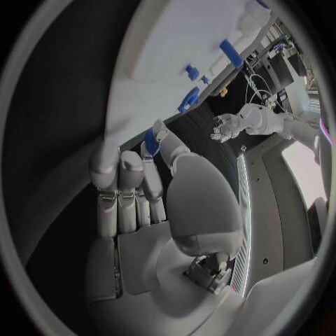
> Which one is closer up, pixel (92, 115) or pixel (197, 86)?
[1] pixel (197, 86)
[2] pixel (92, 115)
[2] pixel (92, 115)
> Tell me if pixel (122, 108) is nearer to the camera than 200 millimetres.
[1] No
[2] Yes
[2] Yes
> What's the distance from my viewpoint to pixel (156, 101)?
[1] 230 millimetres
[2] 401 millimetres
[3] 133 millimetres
[3] 133 millimetres
